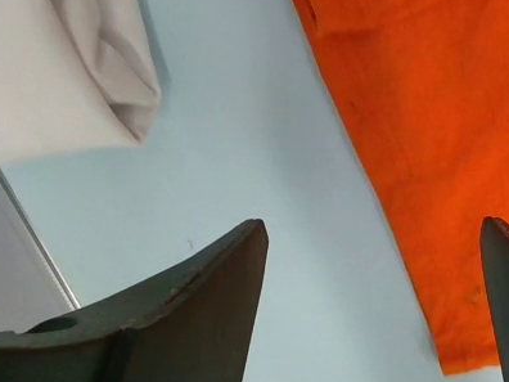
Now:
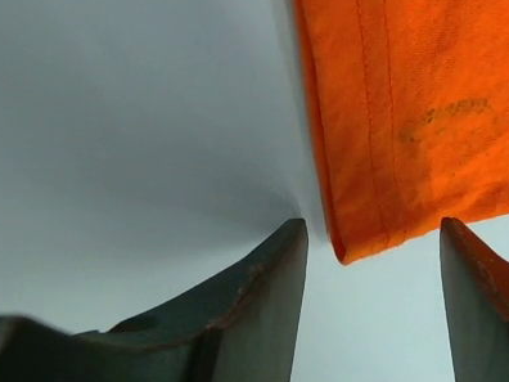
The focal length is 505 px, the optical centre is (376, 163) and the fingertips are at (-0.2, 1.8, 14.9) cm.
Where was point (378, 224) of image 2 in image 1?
[460, 352]
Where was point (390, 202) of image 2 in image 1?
[466, 340]
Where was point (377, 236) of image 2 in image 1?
[459, 360]
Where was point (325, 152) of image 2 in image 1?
[423, 306]
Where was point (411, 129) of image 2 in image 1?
[470, 296]
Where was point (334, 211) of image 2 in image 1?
[435, 340]
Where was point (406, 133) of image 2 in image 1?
[468, 298]
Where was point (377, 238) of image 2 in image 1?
[459, 361]
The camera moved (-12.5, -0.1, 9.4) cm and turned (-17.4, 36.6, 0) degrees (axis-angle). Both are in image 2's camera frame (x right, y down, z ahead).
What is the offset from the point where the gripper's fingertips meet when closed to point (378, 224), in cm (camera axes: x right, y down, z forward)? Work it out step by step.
In image 1: (460, 352)
Lens distortion: small
With the camera's turn undone = (460, 352) rotated by (17.4, -36.6, 0) degrees = (120, 196)
Disparity in x = 120 − 378 = -258 px
Pixels from centre = 120 − 376 = -256 px
Depth = (focal length × move right − pixels from centre × move ahead) ÷ disparity = (505 × (-12.5) − (-256) × 9.4) ÷ (-258) = (-6312.5 − (-2406.4)) ÷ (-258) = -3906.1 ÷ (-258) = 15.1 cm
Right of the camera = (x − centre x) × depth ÷ focal length = (378 − 376) × 15.1 ÷ 505 = 0.1 cm
Down from the camera = (y − centre y) × depth ÷ focal length = (224 − 163) × 15.1 ÷ 505 = 1.8 cm
Offset = (right, down, depth) − fingertips = (0.1, 1.8, 15.1) − (-0.2, 1.8, 14.9) = (0.3, 0.0, 0.2) cm
Between the fingers? yes
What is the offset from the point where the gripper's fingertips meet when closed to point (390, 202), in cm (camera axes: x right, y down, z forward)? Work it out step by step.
In image 1: (466, 340)
Lens distortion: small
With the camera's turn undone = (466, 340) rotated by (17.4, -36.6, 0) degrees = (126, 184)
Disparity in x = 126 − 390 = -264 px
Pixels from centre = 126 − 376 = -250 px
Depth = (focal length × move right − pixels from centre × move ahead) ÷ disparity = (505 × (-12.5) − (-250) × 9.4) ÷ (-264) = (-6312.5 − (-2350)) ÷ (-264) = -3962.5 ÷ (-264) = 15.0 cm
Right of the camera = (x − centre x) × depth ÷ focal length = (390 − 376) × 15.0 ÷ 505 = 0.4 cm
Down from the camera = (y − centre y) × depth ÷ focal length = (202 − 163) × 15.0 ÷ 505 = 1.2 cm
Offset = (right, down, depth) − fingertips = (0.4, 1.2, 15.0) − (-0.2, 1.8, 14.9) = (0.6, -0.6, 0.1) cm
Between the fingers? maybe
